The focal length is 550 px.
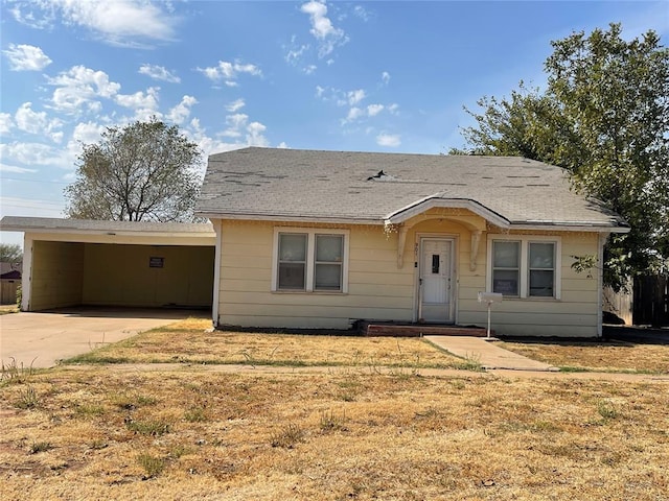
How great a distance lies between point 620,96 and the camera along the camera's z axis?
14.1 m

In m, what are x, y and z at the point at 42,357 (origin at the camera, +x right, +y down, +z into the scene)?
(-4.39, 1.61, 8.32)

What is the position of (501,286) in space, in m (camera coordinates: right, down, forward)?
(4.02, 0.87, 13.36)

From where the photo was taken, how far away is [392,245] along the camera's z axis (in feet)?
43.2

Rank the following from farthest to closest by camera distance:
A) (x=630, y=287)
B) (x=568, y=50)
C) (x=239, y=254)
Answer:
(x=630, y=287) > (x=568, y=50) > (x=239, y=254)

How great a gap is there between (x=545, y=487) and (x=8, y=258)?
60409 millimetres

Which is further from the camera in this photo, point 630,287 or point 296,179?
point 630,287

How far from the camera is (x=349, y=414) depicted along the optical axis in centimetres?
536

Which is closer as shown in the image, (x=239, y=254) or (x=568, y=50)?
(x=239, y=254)

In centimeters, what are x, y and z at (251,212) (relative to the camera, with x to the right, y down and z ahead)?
(-189, -87, 1260)

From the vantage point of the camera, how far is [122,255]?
20922 millimetres

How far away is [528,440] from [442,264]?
885cm

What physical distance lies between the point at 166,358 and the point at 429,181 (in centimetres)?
928

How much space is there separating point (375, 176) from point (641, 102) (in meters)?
7.04

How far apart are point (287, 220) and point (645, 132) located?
31.1 ft

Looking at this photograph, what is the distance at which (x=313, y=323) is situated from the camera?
13.1 meters

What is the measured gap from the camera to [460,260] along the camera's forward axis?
13234mm

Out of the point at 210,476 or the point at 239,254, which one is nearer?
the point at 210,476

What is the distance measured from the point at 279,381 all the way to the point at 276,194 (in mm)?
7617

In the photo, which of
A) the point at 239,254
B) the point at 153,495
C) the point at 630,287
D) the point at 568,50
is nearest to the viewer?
the point at 153,495

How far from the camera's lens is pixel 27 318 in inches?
563

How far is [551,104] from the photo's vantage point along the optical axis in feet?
53.8

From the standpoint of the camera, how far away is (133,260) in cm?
2097
